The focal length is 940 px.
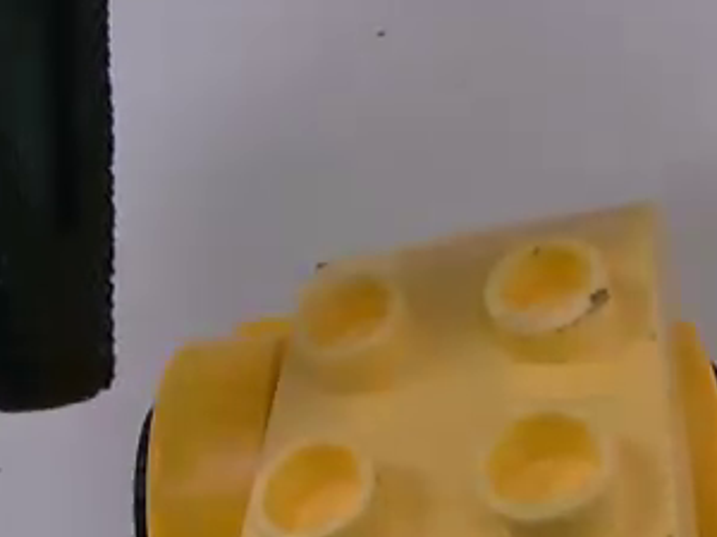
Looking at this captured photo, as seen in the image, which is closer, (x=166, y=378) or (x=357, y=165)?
(x=166, y=378)

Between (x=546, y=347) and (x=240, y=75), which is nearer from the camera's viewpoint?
(x=546, y=347)

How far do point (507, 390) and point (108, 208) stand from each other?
3.7 centimetres

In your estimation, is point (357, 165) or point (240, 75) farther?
point (240, 75)

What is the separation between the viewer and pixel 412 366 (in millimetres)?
78

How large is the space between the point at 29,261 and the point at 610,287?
0.044 meters

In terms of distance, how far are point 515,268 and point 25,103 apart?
1.52 inches

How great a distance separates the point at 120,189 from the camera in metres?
0.173

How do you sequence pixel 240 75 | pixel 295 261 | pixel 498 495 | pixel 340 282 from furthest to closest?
pixel 240 75 → pixel 295 261 → pixel 340 282 → pixel 498 495

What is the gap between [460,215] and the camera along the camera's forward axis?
158mm

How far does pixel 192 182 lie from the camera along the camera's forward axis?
0.172 meters

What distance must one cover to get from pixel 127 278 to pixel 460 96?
71 millimetres

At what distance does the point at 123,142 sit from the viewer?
183mm

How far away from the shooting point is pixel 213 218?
16.5 cm

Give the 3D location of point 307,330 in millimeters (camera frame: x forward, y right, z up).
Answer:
(83, -4, -6)

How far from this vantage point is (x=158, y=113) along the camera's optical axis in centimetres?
18.9

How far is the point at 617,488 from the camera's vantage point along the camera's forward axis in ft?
0.207

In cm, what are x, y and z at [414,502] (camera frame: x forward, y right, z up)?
(6.9, 0.4, -1.8)

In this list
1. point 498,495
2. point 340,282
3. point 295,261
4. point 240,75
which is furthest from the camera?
point 240,75

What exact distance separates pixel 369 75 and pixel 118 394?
0.085m

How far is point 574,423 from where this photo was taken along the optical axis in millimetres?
66

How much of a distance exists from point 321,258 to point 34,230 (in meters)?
0.086

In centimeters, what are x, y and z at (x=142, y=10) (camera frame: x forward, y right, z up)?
(21.8, -4.6, 5.5)
